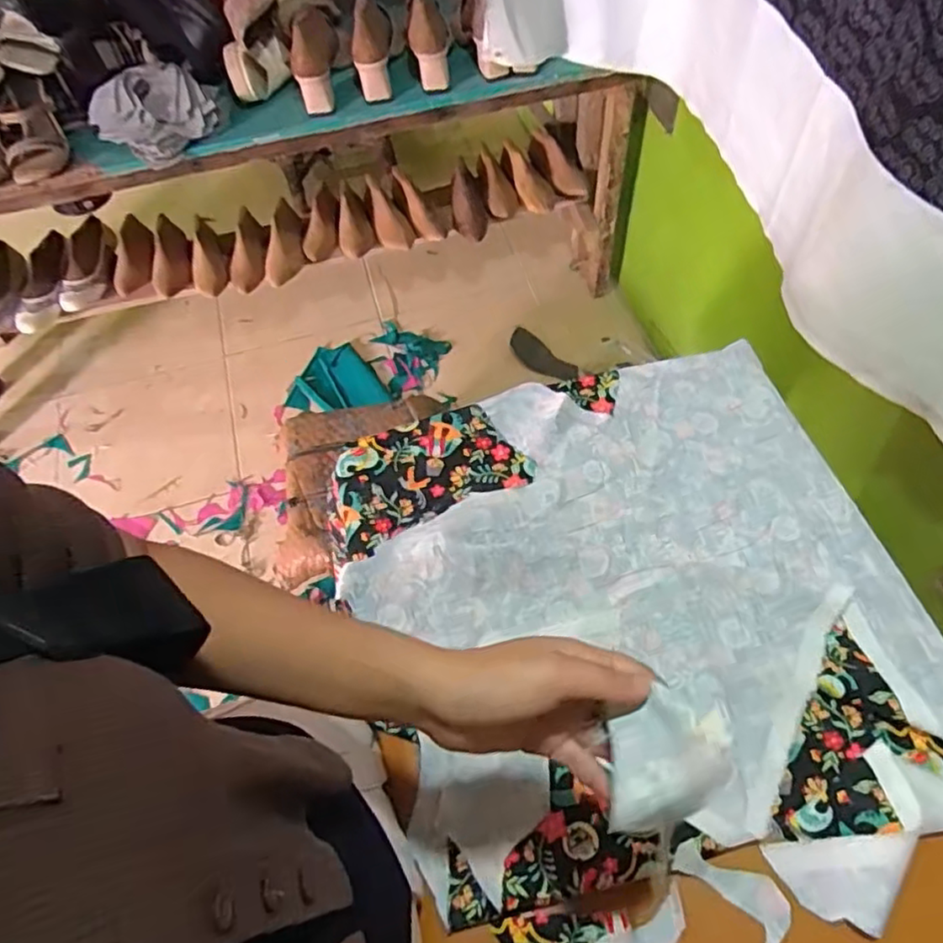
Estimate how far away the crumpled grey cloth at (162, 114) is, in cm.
109.0
